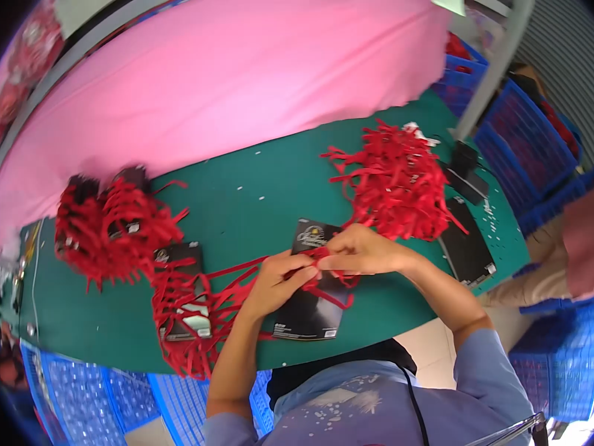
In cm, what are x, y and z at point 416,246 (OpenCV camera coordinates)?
(25.0, 4.9, 43.1)

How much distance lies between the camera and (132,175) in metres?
0.467

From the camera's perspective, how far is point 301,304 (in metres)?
0.379

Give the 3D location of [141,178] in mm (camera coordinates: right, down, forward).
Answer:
(-410, -116, 493)

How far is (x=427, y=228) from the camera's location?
0.413 m

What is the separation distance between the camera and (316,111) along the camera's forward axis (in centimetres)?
50.6

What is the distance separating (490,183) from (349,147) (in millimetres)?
419

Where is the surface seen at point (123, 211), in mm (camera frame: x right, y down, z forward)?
(-399, -25, 414)

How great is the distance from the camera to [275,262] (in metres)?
0.323

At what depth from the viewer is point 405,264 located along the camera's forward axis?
282 mm

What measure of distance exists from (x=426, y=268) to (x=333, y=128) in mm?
431

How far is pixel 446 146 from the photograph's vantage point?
502 millimetres

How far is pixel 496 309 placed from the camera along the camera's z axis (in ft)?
2.818

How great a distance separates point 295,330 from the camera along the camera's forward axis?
1.254ft

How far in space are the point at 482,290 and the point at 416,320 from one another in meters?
0.177

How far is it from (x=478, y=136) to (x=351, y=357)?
60.96 inches

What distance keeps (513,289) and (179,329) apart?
53.53 inches
